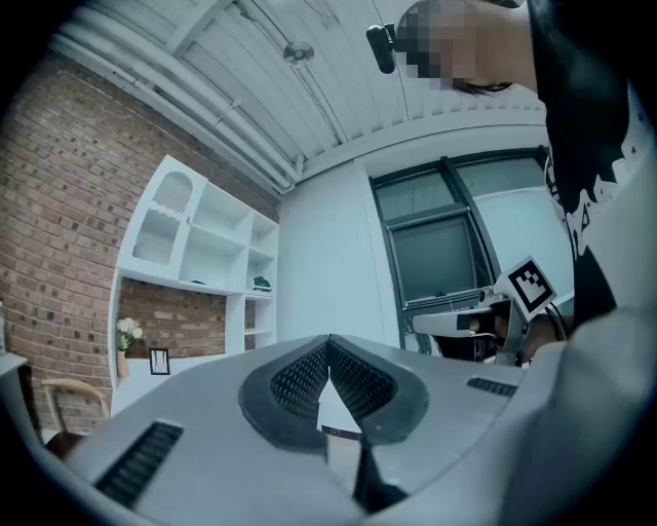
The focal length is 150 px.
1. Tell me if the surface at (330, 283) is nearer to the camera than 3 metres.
Yes.
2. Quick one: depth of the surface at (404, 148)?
Around 1.34 metres.
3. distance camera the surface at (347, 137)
Around 1.51 metres.
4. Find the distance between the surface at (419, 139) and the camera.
Around 1.28 metres.
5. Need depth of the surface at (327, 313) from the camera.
Around 1.27 metres.
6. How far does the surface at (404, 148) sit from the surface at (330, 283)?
Around 1.61 metres.
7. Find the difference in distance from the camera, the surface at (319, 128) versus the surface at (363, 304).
Around 0.25 metres.
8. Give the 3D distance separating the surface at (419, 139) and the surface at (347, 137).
Around 0.81 metres.
